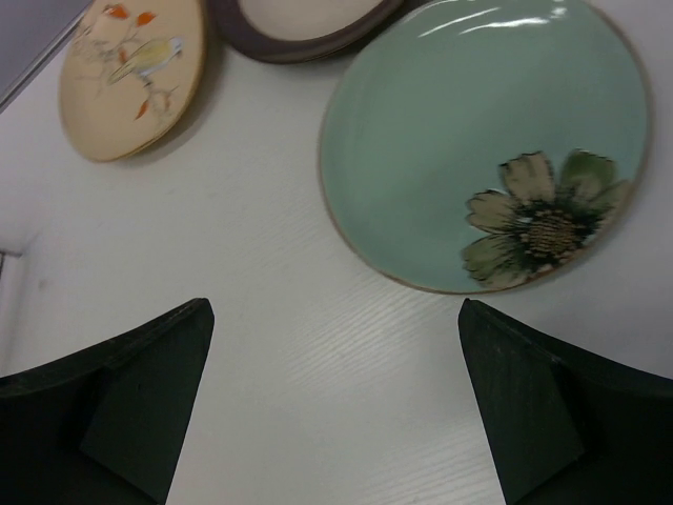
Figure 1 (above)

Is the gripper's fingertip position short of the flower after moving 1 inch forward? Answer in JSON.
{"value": true}

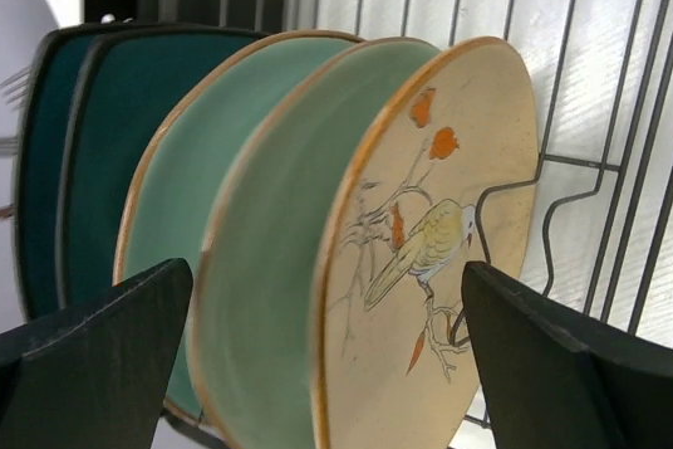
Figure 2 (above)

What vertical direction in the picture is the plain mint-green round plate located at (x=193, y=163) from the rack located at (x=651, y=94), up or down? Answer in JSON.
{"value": "down"}

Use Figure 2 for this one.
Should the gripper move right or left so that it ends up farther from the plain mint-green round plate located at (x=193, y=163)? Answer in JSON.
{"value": "right"}

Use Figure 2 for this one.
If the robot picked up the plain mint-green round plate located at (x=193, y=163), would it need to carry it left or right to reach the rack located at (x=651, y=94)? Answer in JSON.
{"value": "right"}

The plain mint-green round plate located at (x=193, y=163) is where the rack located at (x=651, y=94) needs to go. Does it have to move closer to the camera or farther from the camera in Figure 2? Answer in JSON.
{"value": "closer"}

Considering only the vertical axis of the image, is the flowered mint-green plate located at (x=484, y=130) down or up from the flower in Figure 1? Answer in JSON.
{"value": "up"}

